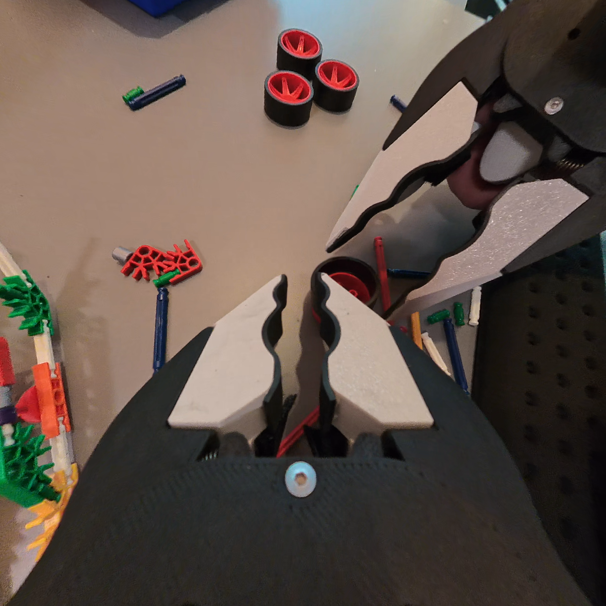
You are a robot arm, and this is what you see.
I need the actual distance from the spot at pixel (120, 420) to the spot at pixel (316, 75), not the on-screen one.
about 29.4 centimetres
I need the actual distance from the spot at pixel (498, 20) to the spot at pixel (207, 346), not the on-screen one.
about 17.8 centimetres
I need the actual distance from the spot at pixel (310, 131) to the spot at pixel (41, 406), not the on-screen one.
about 27.3 centimetres
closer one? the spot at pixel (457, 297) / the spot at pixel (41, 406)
the spot at pixel (41, 406)
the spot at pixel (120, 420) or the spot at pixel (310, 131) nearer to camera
the spot at pixel (120, 420)
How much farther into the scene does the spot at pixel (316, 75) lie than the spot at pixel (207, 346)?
about 14.4 centimetres
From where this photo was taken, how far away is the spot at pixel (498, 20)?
about 10.7 centimetres
